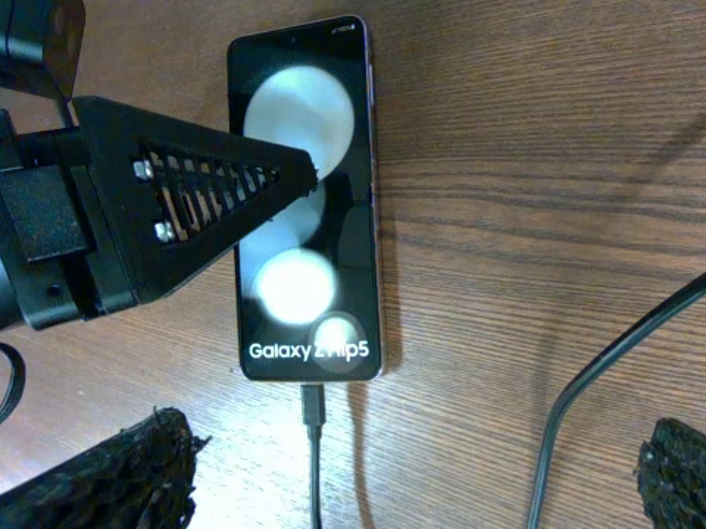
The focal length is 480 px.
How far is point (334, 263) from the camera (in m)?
0.216
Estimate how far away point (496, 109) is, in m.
0.187
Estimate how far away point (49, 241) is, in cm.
13.7
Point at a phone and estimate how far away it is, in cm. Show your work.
Pixel: (299, 66)
Edge pixels: (298, 27), (312, 381)
Size in pixels = √((312 − 298)² + (381 − 27)²) = 354 px
Actual size ≈ 16.5 cm
Distance = focal length × actual size ÷ size in pixels = 480 × 16.5 ÷ 354 = 22.4 cm
